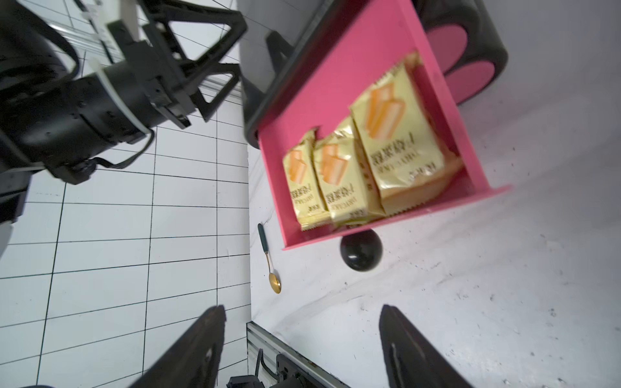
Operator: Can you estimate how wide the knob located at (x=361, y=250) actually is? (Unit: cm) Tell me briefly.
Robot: 3.0 cm
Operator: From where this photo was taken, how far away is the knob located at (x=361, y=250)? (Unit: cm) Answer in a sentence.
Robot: Its depth is about 15.2 cm.
